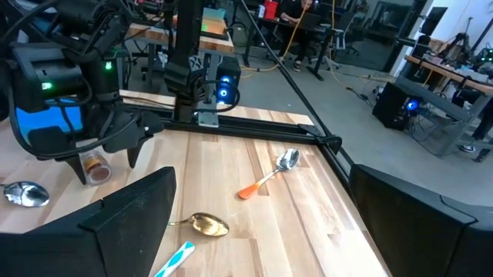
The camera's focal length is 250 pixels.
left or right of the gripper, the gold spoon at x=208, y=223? left
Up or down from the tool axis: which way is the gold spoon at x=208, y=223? down
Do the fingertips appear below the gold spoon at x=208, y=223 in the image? no
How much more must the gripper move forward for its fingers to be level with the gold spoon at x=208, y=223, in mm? 225
